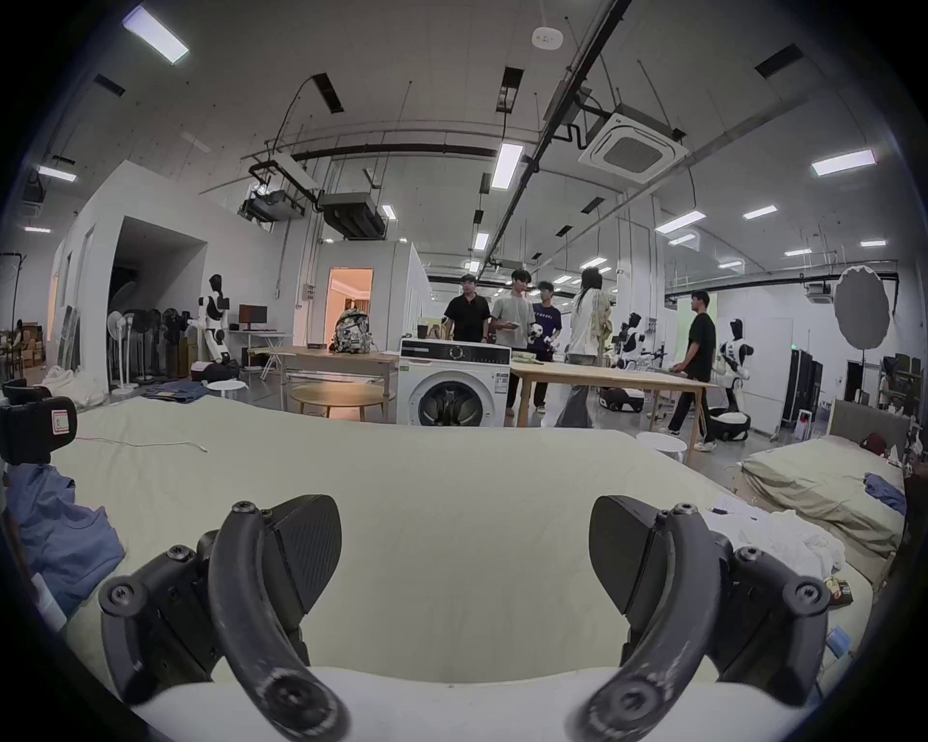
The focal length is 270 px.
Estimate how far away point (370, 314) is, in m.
6.13
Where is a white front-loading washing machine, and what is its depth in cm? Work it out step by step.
Pixel: (449, 382)
Opposite edges: (397, 380), (507, 388)
Size in the image = √((507 − 397)² + (388 − 380)²) = 110 px
Real size ≈ 57.9 cm
Distance = focal length × real size ÷ size in the image = 270 × 57.9 ÷ 110 = 142.1 cm
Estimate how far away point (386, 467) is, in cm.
59.2
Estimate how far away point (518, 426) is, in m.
1.54
